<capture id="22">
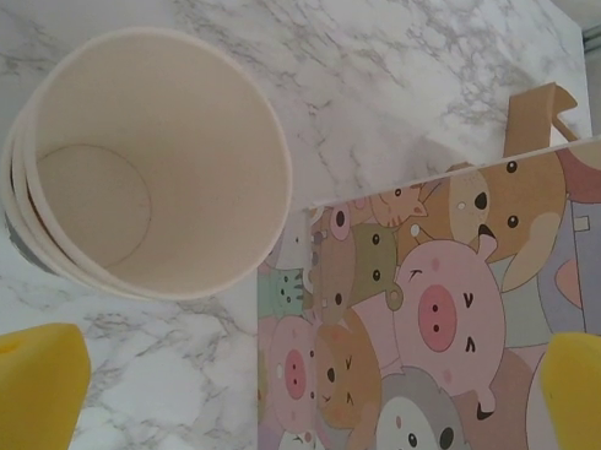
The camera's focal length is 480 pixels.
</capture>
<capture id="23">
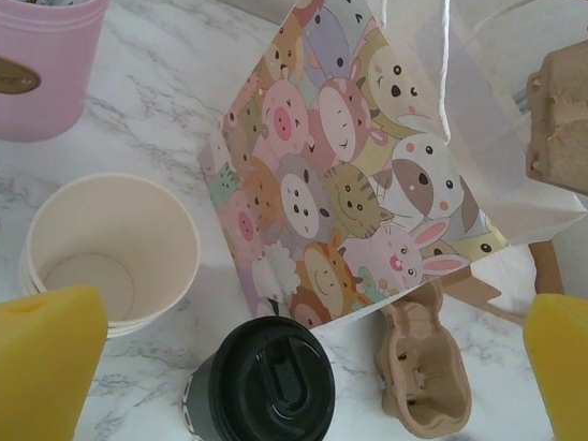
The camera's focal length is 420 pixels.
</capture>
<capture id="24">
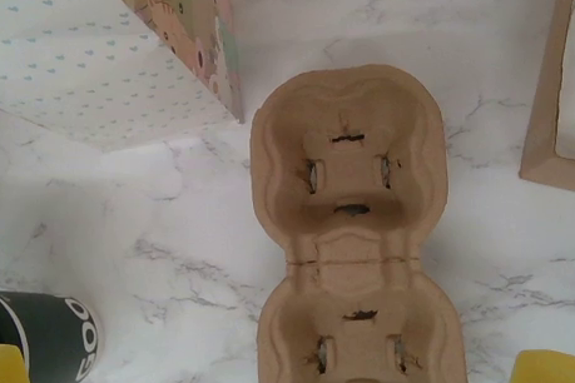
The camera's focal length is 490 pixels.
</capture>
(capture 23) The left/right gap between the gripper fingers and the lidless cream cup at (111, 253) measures 16 cm to the left.
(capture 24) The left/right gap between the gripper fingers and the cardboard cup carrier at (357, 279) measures 5 cm to the right.
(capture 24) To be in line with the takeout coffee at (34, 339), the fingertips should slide 13 cm to the left.
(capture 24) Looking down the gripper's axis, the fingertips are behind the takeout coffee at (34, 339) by 13 cm.
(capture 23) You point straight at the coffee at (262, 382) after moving 3 cm to the left and 16 cm down.
